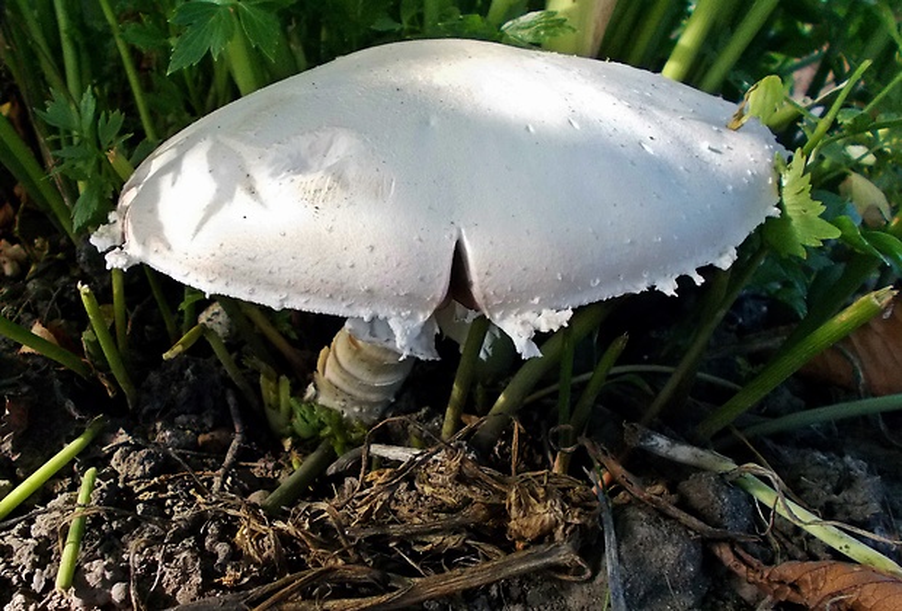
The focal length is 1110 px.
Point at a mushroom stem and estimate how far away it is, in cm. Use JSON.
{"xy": [358, 377], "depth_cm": 28.2}
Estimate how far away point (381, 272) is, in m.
0.210
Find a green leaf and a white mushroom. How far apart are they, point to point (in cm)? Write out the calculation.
Green leaf: at (797, 213), depth ≈ 23.8 cm
White mushroom: at (451, 191), depth ≈ 21.3 cm
Gap in the image plane ≈ 7.5 cm
Depth gap = 23.8 - 21.3 = 2.5 cm
Total distance = √(gap in the image plane² + depth gap²) = √(7.5² + 2.5²) = 7.9 cm
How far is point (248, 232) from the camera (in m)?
0.216
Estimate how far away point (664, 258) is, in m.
0.220
